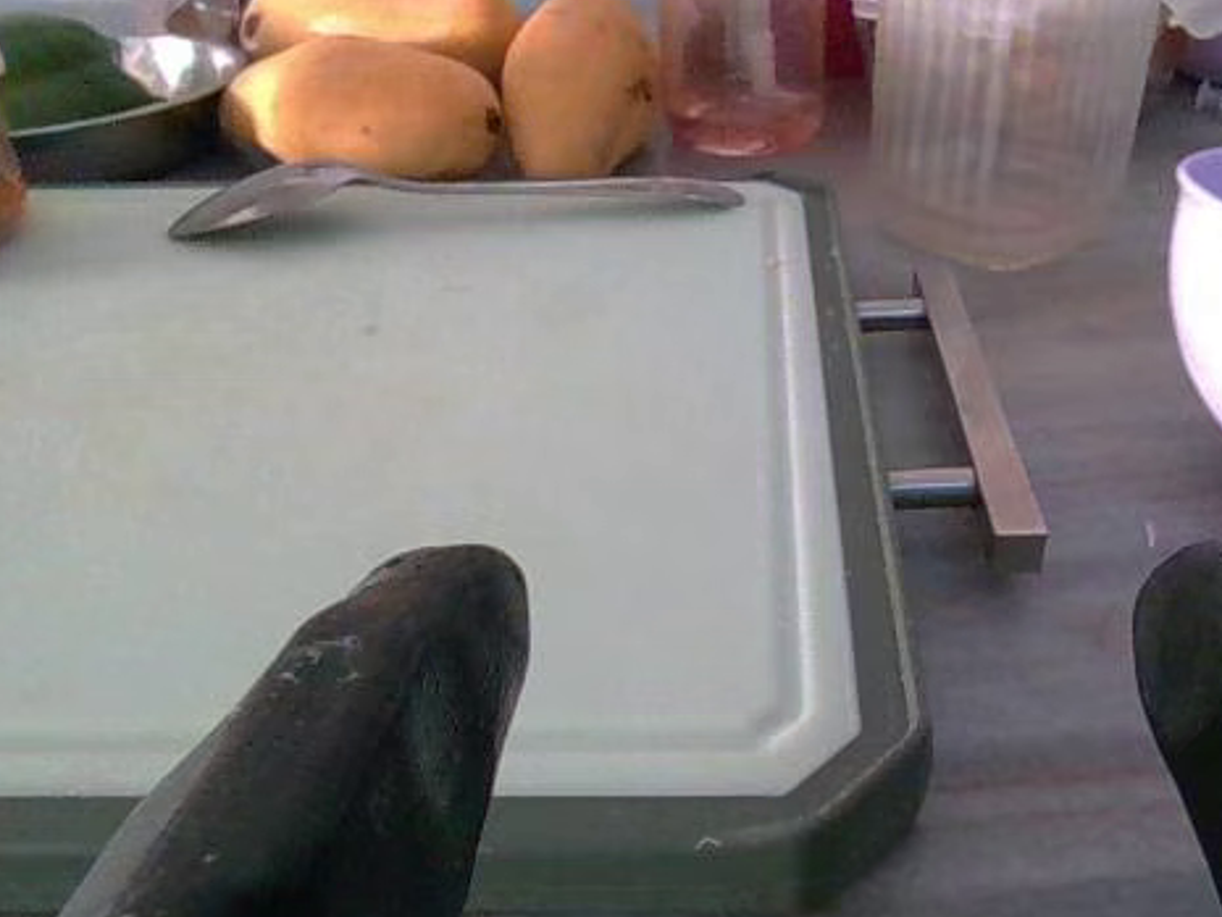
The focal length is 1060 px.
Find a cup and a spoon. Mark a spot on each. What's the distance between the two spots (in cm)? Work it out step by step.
Cup: at (1015, 19), depth ≈ 31.2 cm
Spoon: at (279, 190), depth ≈ 33.7 cm
Difference across the image ≈ 23.3 cm
Depth difference = 33.7 - 31.2 = 2.5 cm
Total distance = √(difference across the image² + depth difference²) = √(23.3² + 2.5²) = 23.4 cm
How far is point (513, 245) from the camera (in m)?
0.323
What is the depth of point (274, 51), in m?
0.449
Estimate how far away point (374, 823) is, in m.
0.065
